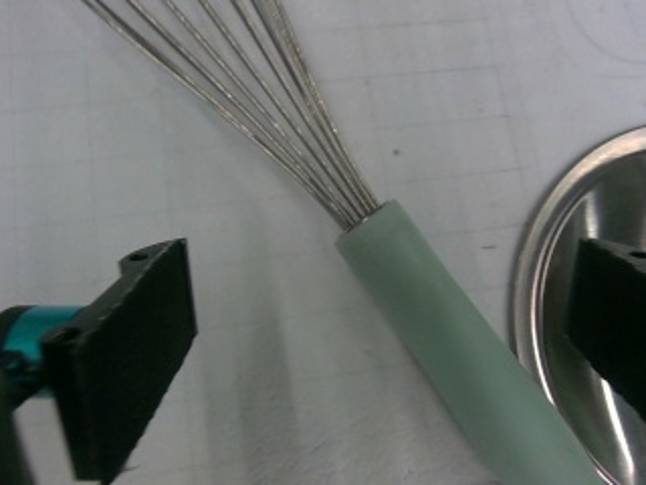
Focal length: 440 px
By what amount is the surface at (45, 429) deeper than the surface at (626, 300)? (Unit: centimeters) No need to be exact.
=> 4cm.
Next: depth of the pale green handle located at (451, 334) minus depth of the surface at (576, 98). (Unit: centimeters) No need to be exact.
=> -4cm.
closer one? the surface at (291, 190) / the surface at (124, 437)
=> The surface at (124, 437).
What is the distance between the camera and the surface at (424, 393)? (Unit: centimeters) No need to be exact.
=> 14cm.
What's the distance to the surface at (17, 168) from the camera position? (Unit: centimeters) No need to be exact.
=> 14cm.
